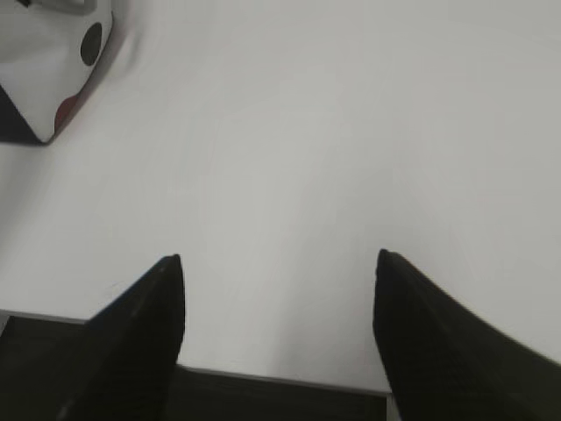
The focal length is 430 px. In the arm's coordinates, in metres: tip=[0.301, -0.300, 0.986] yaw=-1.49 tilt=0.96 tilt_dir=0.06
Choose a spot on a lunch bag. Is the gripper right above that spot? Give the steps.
Lunch bag: at (44, 71)
Going straight down, the gripper lands at: (265, 384)
Offset right in the picture ≈ -0.216 m
Offset up in the picture ≈ 0.278 m
Picture right, in the arm's axes = (cos(yaw), sin(yaw)) = (cos(-1.49), sin(-1.49)) = (0.081, -0.997)
Picture up, in the arm's axes = (-sin(yaw), cos(yaw)) = (0.997, 0.081)
Move = offset right × picture right + offset up × picture up = -0.216 × (0.081, -0.997) + 0.278 × (0.997, 0.081) = (0.260, 0.238) m
New position = tip + move = (0.301, -0.300) + (0.260, 0.238) = (0.561, -0.062) m
Length of the move = √(0.260² + 0.238²) = 0.352 m
Lined up (within 0.02 m)? 0.352 ≥ 0.02, so no
